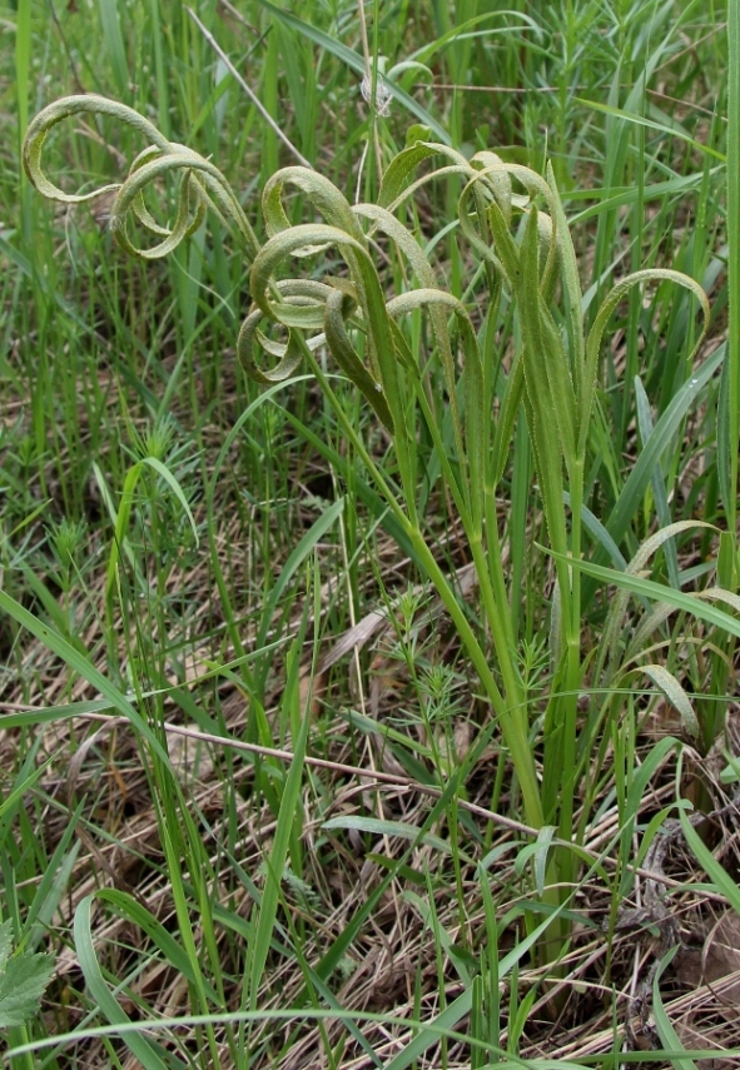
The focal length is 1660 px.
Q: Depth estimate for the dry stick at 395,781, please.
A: About 65.3 centimeters
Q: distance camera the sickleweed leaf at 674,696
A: About 58.3 centimeters
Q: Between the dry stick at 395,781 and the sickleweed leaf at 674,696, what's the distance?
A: About 12.6 centimeters
